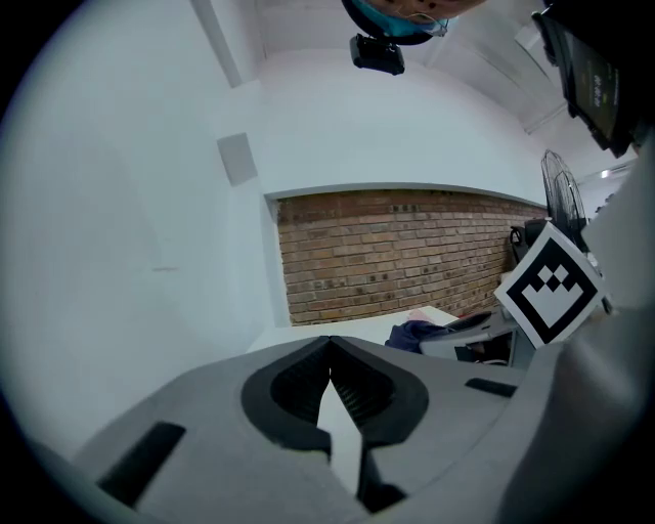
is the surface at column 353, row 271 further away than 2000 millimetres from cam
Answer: No
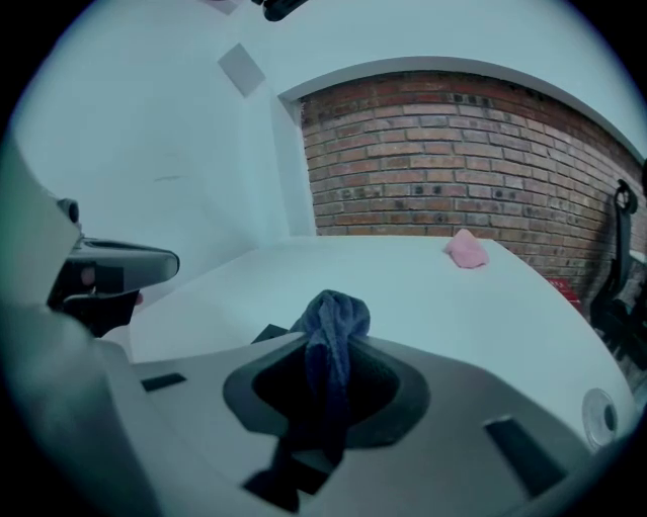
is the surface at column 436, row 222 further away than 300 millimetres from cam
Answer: Yes
